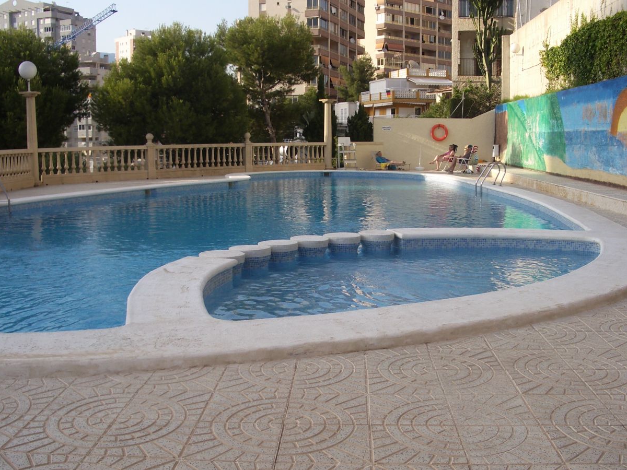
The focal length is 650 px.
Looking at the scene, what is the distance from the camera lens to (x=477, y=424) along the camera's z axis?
2870 millimetres

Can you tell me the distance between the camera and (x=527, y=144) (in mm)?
20322

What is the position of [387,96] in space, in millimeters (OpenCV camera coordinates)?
(7047, -13125, 61805)

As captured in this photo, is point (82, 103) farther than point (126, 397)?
Yes

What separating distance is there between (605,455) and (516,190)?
12.2 meters

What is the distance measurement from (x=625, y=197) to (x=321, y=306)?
7.48 m

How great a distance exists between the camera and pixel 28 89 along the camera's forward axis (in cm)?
1582

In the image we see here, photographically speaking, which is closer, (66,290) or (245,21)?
(66,290)

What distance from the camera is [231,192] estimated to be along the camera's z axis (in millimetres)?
16523

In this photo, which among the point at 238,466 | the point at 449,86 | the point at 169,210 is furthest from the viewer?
the point at 449,86

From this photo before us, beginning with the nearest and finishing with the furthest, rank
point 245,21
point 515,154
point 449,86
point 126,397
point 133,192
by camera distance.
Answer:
point 126,397, point 133,192, point 515,154, point 245,21, point 449,86

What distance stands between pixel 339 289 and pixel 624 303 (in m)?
2.61

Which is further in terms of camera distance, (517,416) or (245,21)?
(245,21)

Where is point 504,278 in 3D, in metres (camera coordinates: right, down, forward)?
(2.01, 0.45, 6.87)

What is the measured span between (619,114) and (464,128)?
35.7 feet

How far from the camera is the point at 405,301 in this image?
6.02 metres

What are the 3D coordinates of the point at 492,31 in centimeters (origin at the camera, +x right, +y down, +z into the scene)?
(859, -973, 3119)

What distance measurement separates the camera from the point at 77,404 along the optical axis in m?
3.11

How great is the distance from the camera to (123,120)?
2600 cm

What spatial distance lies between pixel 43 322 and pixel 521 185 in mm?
13213

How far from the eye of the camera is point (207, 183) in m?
17.5

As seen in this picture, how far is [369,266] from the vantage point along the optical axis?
7.57m

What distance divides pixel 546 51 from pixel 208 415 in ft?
64.4
